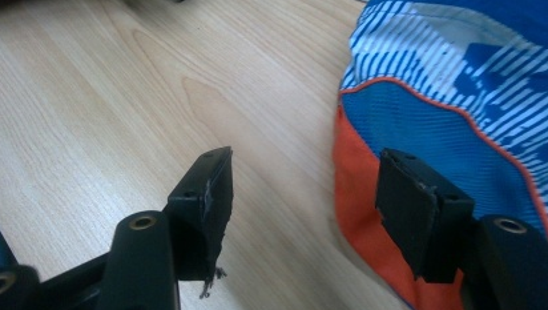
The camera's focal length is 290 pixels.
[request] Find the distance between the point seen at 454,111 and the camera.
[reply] About 135 millimetres.
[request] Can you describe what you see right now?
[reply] I see my black gripper jaws over a light wood-grain surface, with a blue, white and orange fabric-like item on the right.
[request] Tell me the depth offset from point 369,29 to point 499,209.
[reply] About -24 millimetres.
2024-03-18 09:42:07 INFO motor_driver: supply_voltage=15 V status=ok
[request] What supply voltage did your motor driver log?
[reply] The motor driver logged a supply voltage of 15 V.
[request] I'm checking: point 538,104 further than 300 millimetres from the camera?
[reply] No.
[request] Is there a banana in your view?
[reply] No, there is no banana in view.
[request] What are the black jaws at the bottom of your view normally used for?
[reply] They are used for gripping and holding objects.
